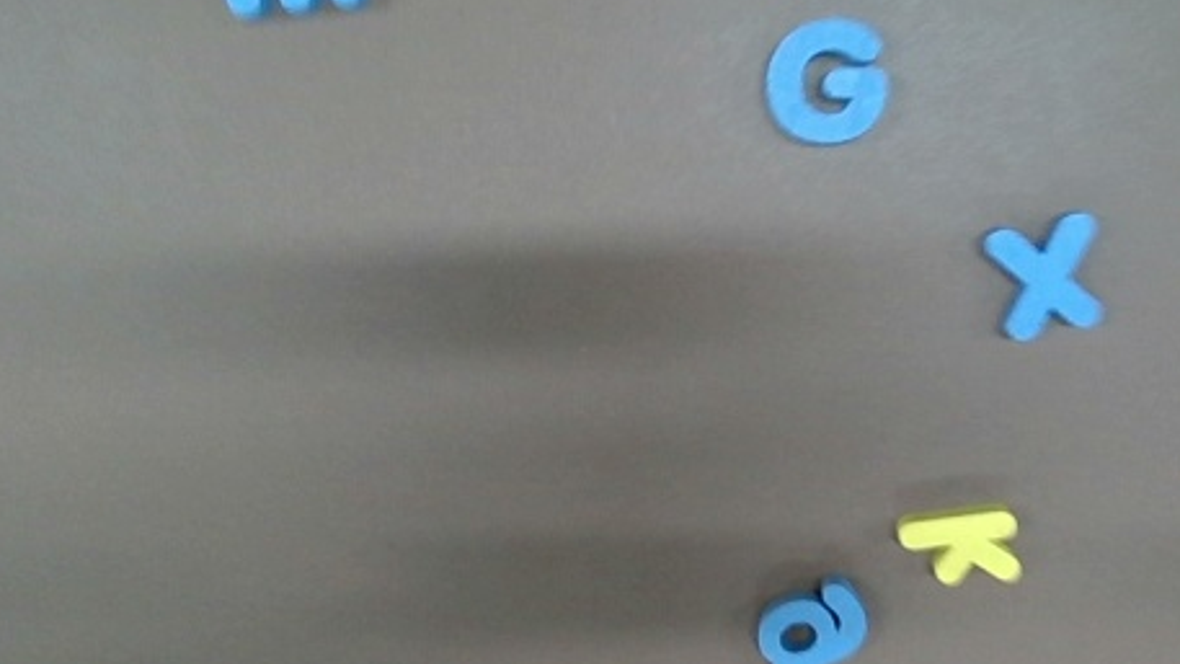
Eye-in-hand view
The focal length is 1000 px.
Tell me the width of the blue letter at (853,83) in the real world. Answer in inches. Tell me briefly.
Answer: 1.2 in or so.
Depth of the blue letter at (853,83) from the viewer in inches? Tell me briefly.
Answer: Its depth is about 10.3 in.
